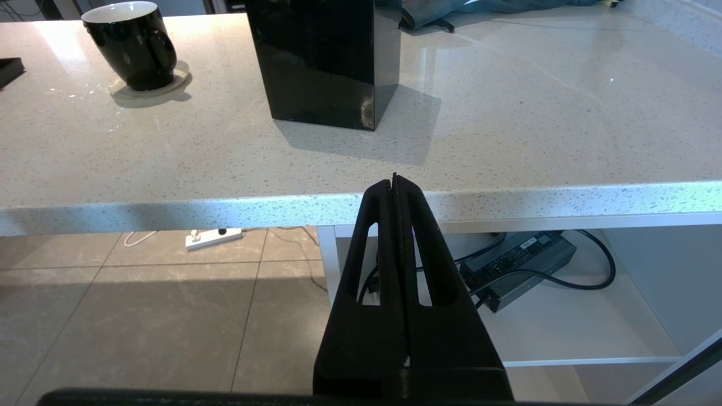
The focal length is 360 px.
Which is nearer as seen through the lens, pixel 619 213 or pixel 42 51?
pixel 619 213

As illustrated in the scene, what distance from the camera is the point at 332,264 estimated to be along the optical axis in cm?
37.2

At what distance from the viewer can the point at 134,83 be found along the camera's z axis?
1.585 feet

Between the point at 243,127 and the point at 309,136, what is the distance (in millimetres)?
81

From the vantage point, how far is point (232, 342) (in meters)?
1.077

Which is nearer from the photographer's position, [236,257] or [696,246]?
[696,246]

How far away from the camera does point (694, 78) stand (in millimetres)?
455

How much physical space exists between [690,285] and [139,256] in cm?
153.3

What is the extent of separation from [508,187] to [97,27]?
1.621ft

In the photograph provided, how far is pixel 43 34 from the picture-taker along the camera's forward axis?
2.204ft

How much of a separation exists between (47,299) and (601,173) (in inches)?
63.60

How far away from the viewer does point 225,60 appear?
55.4cm

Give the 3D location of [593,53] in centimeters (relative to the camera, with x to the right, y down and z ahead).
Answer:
(32.6, -21.4, 52.0)

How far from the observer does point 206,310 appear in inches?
45.49

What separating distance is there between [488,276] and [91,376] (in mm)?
1142

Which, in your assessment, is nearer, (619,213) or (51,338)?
(619,213)

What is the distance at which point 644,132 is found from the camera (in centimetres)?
37.0

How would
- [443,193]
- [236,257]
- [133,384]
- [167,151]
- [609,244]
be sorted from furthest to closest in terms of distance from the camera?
[236,257] → [133,384] → [609,244] → [167,151] → [443,193]

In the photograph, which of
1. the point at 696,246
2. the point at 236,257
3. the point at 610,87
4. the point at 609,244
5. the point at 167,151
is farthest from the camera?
the point at 236,257

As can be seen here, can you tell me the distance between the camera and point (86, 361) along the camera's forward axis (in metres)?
1.070

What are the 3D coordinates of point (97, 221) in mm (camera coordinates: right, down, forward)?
(-237, 16, 322)

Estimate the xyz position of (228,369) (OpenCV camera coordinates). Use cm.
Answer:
(-38.5, 46.8, 102.5)

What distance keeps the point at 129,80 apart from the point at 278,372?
2.743 feet
